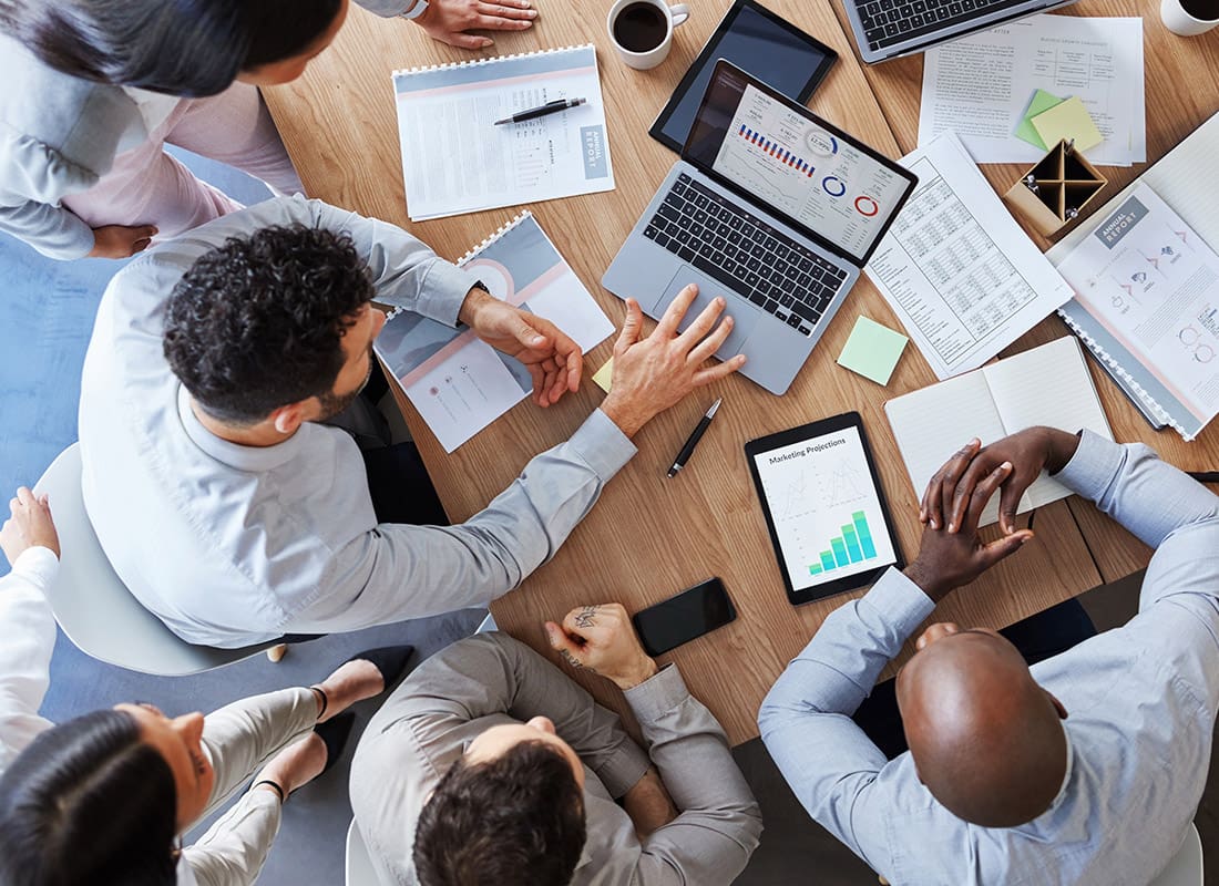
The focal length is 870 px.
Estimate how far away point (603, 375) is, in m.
1.402
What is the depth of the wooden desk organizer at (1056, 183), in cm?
136.6
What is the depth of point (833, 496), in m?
1.360
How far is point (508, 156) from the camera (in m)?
1.449
